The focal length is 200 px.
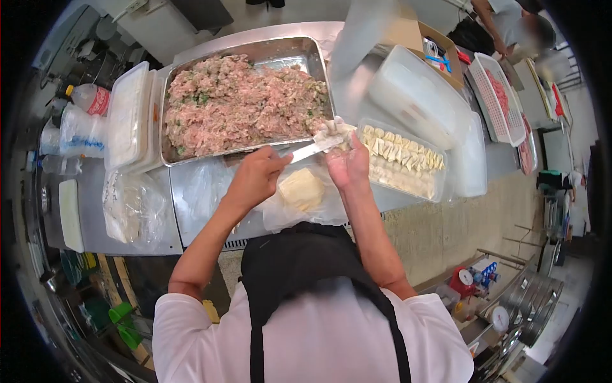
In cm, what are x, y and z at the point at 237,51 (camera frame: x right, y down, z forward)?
(-20.3, -41.4, 44.6)

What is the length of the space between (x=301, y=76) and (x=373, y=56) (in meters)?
0.318

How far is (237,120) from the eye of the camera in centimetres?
43.5

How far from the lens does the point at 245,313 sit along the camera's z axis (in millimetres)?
209

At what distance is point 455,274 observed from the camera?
1.279 metres

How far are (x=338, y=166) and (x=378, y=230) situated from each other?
14.1cm

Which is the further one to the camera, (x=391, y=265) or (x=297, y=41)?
(x=297, y=41)

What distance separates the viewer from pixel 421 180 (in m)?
0.513

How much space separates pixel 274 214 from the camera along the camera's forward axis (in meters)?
0.471

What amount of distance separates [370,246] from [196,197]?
1.514ft

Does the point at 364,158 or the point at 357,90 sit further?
the point at 357,90

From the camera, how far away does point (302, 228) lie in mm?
463

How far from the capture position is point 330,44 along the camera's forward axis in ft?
1.599

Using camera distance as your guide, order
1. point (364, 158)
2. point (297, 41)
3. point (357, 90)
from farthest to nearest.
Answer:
point (357, 90)
point (297, 41)
point (364, 158)

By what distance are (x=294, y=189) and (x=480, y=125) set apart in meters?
0.755

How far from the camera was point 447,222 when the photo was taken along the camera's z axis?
1587mm

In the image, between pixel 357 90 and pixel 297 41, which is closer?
pixel 297 41

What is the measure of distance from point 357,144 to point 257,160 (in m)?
0.180

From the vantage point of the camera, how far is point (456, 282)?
1248 mm

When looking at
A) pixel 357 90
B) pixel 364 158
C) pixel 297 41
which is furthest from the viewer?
pixel 357 90

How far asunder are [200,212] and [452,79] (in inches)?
39.78

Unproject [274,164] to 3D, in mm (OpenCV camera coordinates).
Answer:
(-54, -45, 327)

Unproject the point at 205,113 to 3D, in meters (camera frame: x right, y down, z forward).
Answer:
(-0.260, -0.202, 0.431)
